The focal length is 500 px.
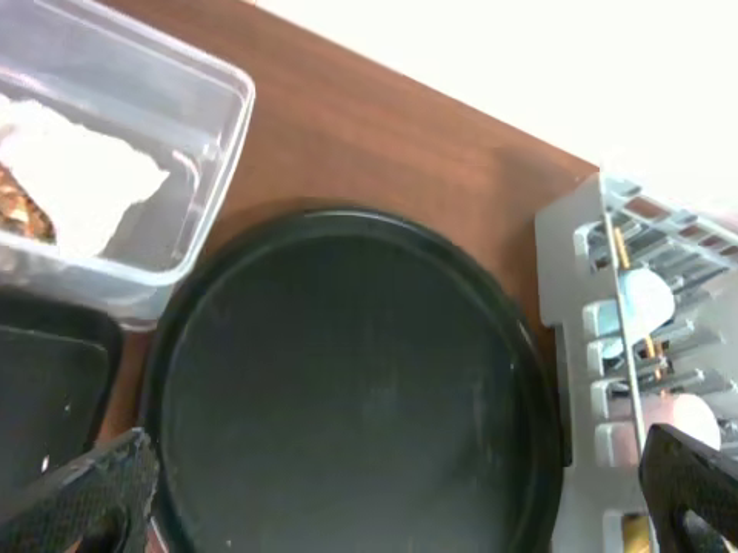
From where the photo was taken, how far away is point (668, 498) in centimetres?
8.3

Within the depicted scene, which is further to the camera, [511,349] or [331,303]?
[511,349]

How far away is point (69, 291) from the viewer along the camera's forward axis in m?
0.32

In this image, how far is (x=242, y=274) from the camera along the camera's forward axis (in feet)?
1.37

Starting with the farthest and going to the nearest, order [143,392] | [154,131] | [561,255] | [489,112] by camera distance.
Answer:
[489,112] → [561,255] → [154,131] → [143,392]

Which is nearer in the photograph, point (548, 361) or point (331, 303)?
point (331, 303)

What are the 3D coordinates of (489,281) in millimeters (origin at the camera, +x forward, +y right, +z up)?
(504, 124, -5)

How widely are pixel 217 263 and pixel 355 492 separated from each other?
0.678 feet

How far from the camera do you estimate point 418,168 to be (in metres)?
0.57

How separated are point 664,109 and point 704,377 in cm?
34.9

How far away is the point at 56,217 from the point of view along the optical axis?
0.35 meters

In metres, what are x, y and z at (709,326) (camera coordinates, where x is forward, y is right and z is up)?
(0.563, 0.406, -0.060)

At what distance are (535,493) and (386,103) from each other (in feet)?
1.47

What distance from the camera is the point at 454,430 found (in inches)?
17.10

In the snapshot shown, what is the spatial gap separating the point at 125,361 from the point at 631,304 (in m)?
0.43

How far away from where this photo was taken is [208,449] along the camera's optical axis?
352mm

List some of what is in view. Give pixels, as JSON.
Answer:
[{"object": "clear tub", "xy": [205, 154]}]

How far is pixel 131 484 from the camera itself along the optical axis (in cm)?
8.9
